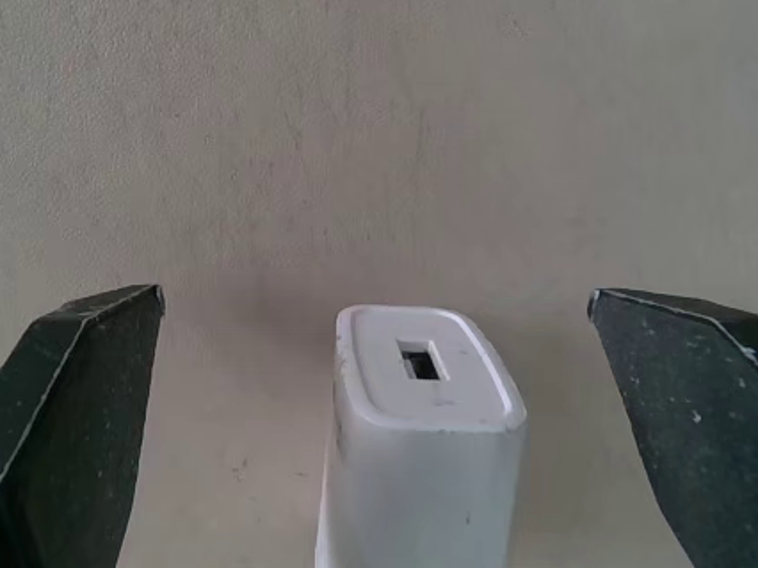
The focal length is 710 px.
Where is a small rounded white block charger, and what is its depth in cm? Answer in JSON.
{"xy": [431, 419], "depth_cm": 8.9}
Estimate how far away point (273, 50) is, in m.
0.109
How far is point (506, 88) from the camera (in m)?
0.114
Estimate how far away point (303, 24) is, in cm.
10.9
